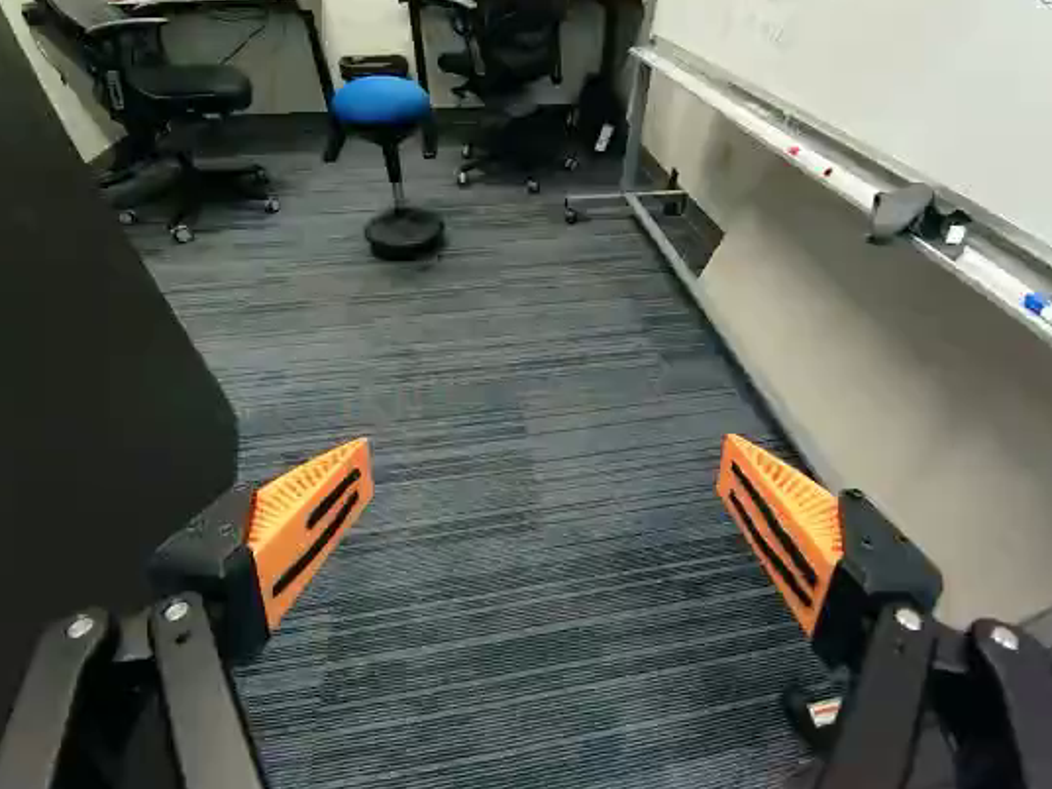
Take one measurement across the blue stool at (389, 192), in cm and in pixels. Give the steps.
Actual size ≈ 62.1 cm
Endpoints: (378, 78), (396, 259)
Size in the image = sqrt((396 - 378)^2 + (259 - 78)^2) = 182 px
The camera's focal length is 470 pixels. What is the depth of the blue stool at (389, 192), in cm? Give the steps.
Distance = focal length * actual size / size in the image = 470 * 62.1 / 182 = 160.4 cm
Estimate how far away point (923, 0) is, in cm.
69.1
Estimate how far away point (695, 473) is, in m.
1.175
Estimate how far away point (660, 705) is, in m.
0.833
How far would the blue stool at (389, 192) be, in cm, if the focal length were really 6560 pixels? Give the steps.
Distance = focal length * actual size / size in the image = 6560 * 62.1 / 182 = 2238.3 cm
